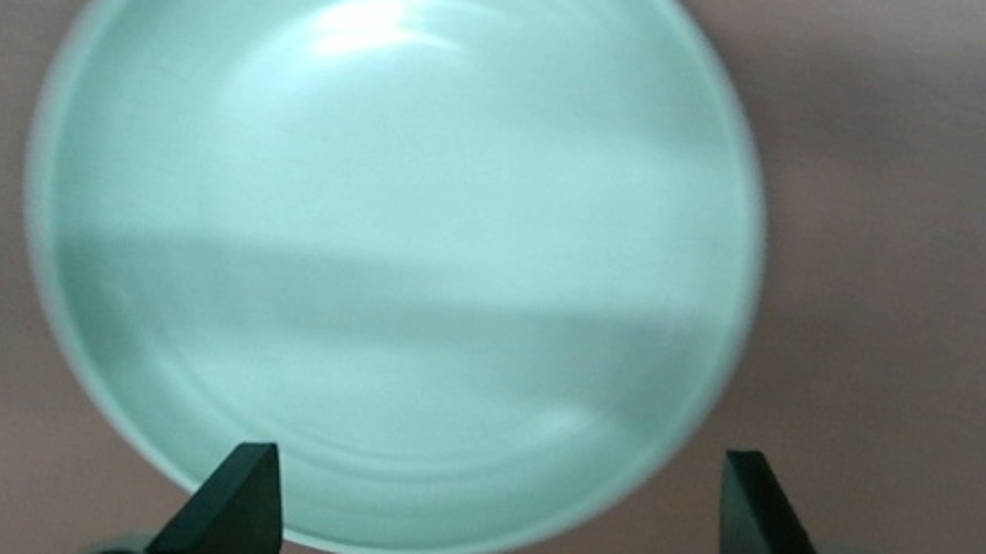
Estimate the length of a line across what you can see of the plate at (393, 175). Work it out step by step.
Physical span ≈ 20.1 cm
Edges: (63, 47), (728, 373)
Span in pixels = √((728 − 63)² + (373 − 47)²) = 741 px
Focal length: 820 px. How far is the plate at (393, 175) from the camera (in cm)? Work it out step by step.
Distance from the camera = focal length × physical span ÷ span in pixels = 820 × 20.1 ÷ 741 = 22.2 cm
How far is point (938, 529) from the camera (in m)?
0.282
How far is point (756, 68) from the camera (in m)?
0.243
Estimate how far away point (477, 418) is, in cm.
26.0
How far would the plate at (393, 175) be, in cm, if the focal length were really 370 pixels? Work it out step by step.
Distance from the camera = focal length × physical span ÷ span in pixels = 370 × 20.1 ÷ 741 = 10.0 cm
